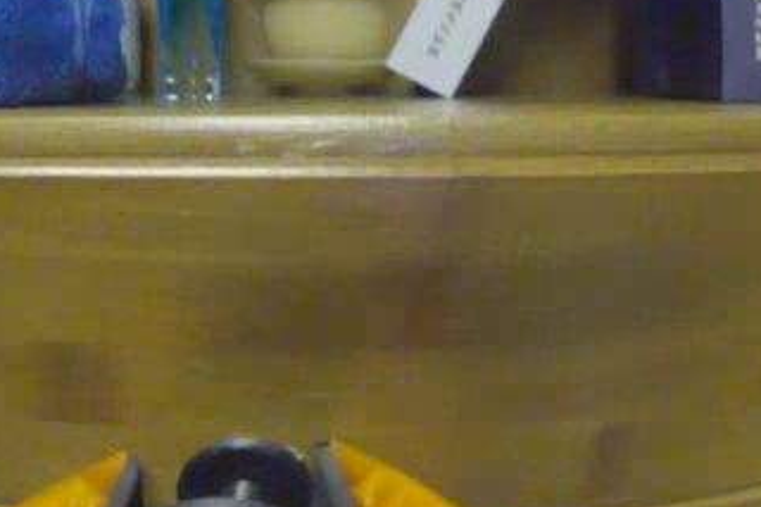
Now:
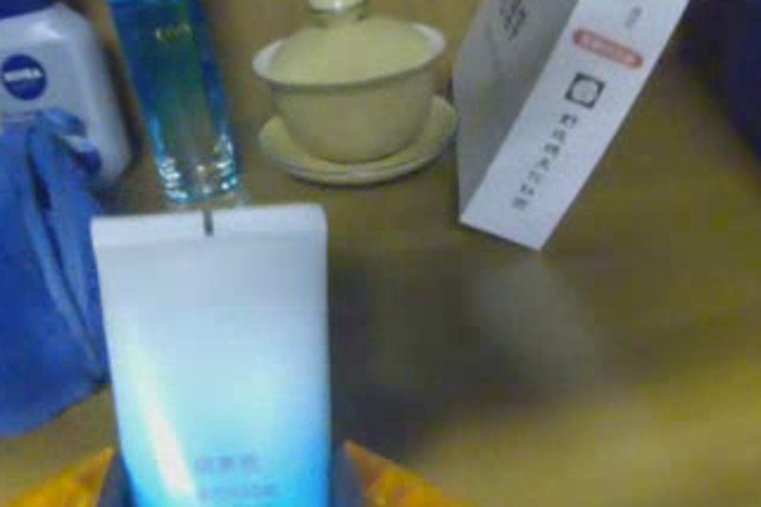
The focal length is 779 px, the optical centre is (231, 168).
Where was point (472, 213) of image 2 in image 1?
[395, 60]
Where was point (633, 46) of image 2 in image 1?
out of view
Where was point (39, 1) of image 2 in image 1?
out of view
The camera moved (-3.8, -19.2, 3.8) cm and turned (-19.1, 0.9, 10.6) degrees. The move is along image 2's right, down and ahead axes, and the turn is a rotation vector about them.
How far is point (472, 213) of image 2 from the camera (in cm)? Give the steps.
In image 1: (395, 60)
Lens distortion: too large to triangulate
Depth ≈ 26.5 cm
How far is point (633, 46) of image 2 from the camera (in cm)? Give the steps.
In image 1: out of view, so can't triangulate
Depth ≈ 21.5 cm
